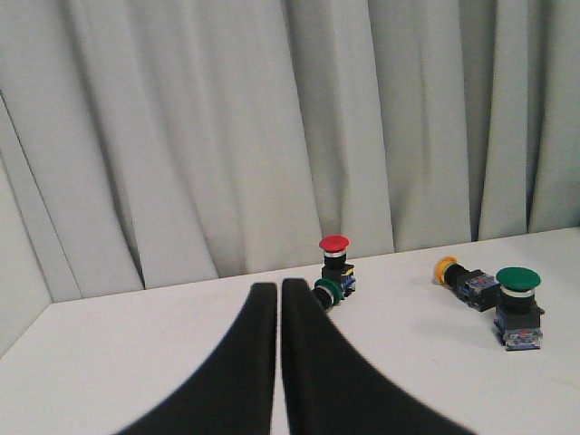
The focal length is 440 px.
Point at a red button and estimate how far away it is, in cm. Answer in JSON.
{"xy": [333, 244], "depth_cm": 56.1}
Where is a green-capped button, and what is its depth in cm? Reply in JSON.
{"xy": [514, 278], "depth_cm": 42.2}
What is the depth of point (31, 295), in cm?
63.9
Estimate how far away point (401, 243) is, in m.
0.683
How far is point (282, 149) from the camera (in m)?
0.613
